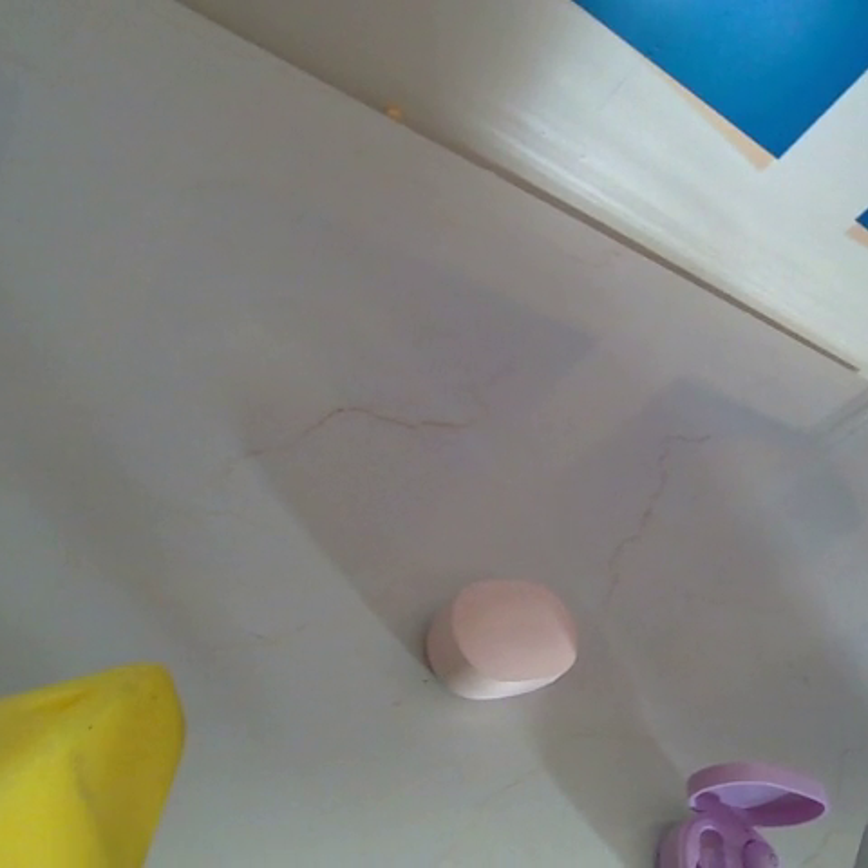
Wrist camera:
As far as I can tell, the open purple case at [738, 818] is 11 inches from the camera.
The true width of the closed pink case at [501, 637] is 2 inches.
